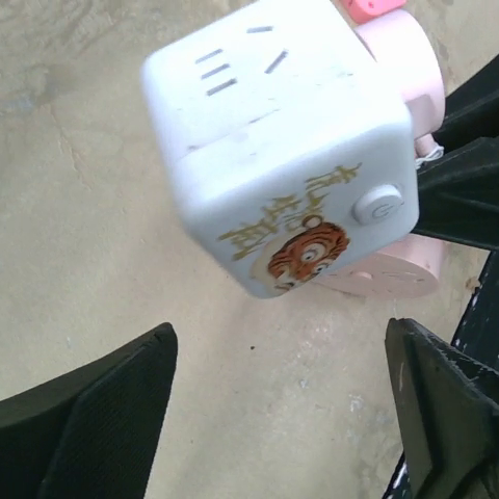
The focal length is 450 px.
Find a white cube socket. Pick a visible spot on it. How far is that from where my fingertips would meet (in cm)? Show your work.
Where the fingertips would meet: at (288, 326), depth ≈ 14.8 cm
White cube socket: at (279, 113), depth ≈ 9.7 cm
Ahead = object depth − fingertip depth = 9.7 − 14.8 = -5.1 cm
Right of the fingertips ≈ 0.1 cm
Down from the fingertips ≈ -5.5 cm
Distance = √(ahead² + right² + down²) = √((-5.1)² + 0.1² + (-5.5)²) = 7.5 cm
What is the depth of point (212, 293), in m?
0.30
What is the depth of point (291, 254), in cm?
11.7
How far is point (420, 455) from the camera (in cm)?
12.4
